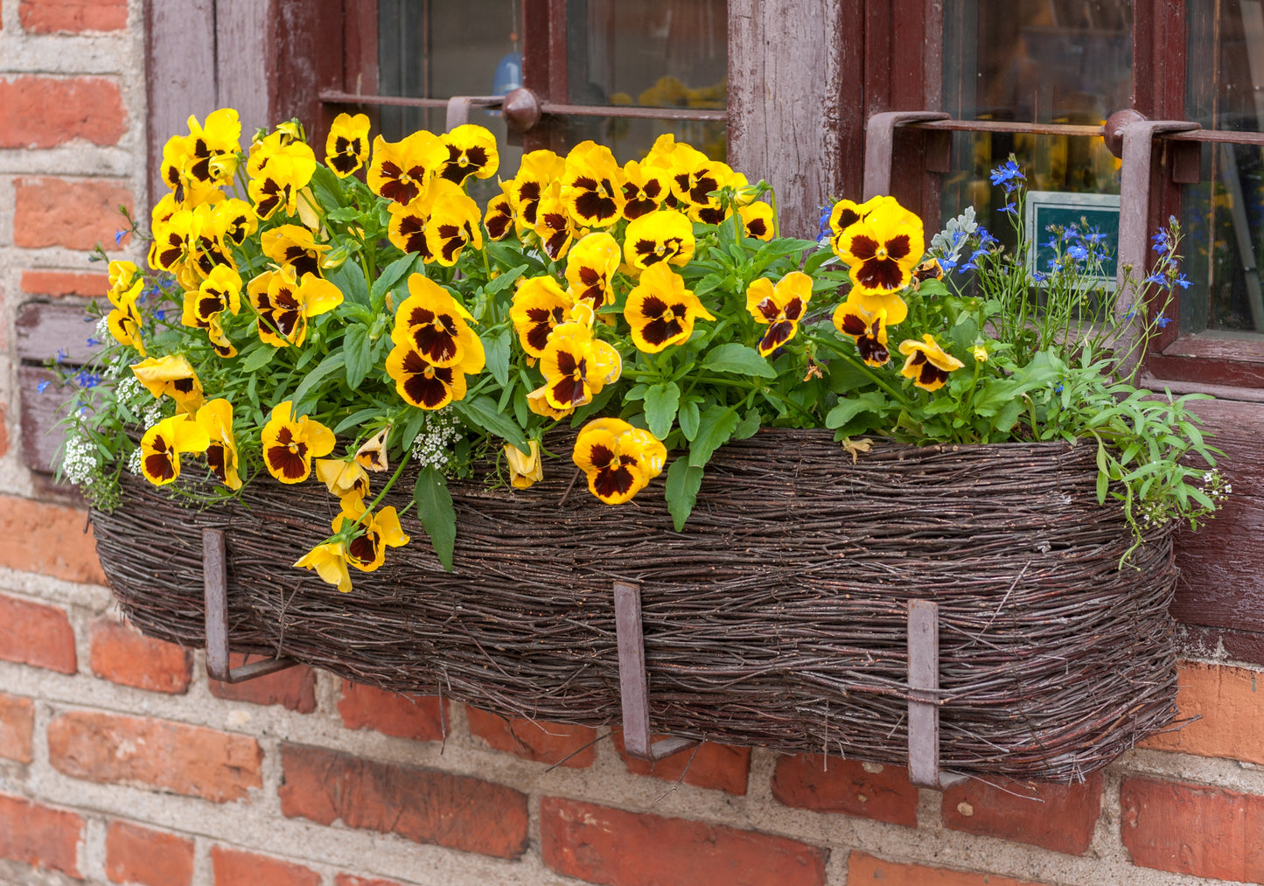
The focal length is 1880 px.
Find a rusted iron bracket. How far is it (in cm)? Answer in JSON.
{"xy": [925, 696], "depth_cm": 130.4}
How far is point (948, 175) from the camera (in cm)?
160.2
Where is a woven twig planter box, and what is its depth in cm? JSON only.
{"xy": [729, 598], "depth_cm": 136.2}
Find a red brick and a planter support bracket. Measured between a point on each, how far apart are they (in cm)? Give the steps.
Red brick: pixel (403, 800), depth: about 187.0 cm
Planter support bracket: pixel (638, 680), depth: about 139.1 cm
Gap across the image: about 29.3 cm
Depth gap = 187.0 - 139.1 = 47.9 cm
Distance = sqrt(gap across the image^2 + depth gap^2) = sqrt(29.3^2 + 47.9^2) = 56.2 cm
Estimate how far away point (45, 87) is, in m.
1.909
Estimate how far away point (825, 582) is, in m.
1.332
